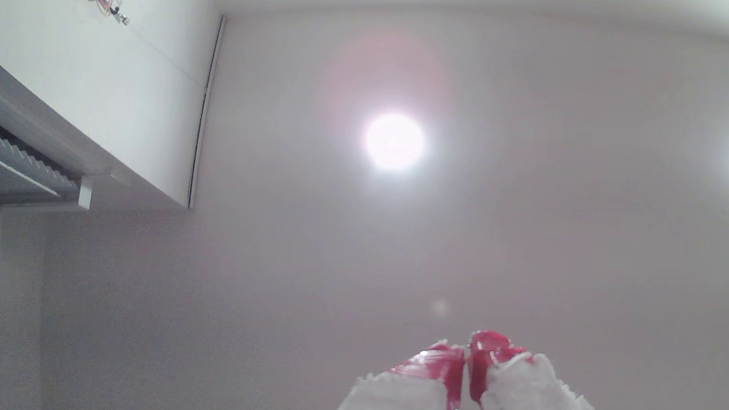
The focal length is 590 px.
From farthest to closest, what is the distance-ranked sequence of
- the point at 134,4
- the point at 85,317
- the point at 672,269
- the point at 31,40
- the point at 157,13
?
the point at 85,317 > the point at 672,269 > the point at 157,13 > the point at 134,4 > the point at 31,40

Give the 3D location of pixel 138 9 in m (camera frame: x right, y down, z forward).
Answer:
(-0.545, -0.467, 1.196)

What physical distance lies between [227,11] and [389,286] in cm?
100.4

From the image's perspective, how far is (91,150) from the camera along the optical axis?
3.786 feet

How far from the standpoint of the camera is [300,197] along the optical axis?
1625 mm

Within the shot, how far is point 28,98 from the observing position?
0.882 meters

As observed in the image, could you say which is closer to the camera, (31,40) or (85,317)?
(31,40)

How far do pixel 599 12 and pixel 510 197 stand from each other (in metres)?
0.665

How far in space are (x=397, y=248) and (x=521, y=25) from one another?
78.5 cm

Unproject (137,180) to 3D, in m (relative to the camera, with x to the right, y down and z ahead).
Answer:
(-0.579, -0.069, 1.368)

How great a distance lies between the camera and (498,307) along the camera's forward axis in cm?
149.6

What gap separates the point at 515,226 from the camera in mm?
1538

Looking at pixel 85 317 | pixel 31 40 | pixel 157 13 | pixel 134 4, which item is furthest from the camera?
pixel 85 317

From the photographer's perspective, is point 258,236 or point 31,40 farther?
point 258,236

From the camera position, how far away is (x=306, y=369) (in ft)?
4.991

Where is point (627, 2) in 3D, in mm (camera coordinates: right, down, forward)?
(775, -630, 1514)

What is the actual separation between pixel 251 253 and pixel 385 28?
0.780m

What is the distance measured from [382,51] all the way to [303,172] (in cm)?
43.1

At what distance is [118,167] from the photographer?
1.263 metres

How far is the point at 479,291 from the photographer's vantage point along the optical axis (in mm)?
1512

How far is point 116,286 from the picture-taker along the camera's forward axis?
5.398ft

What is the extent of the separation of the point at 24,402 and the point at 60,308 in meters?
0.396

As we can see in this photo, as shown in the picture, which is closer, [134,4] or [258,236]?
[134,4]
